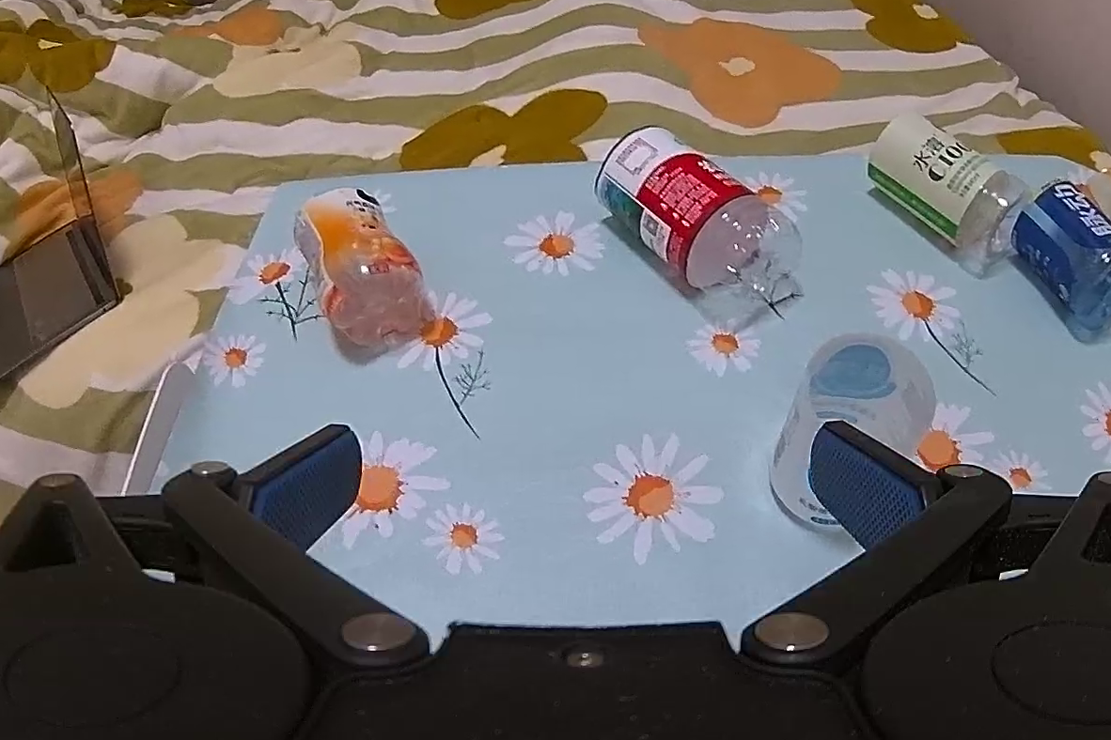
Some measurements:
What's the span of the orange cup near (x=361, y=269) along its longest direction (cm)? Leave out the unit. 9.6
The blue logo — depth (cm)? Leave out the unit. 28.2
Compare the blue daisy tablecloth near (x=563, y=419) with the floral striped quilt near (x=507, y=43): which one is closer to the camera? blue daisy tablecloth
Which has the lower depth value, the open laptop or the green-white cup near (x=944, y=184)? green-white cup
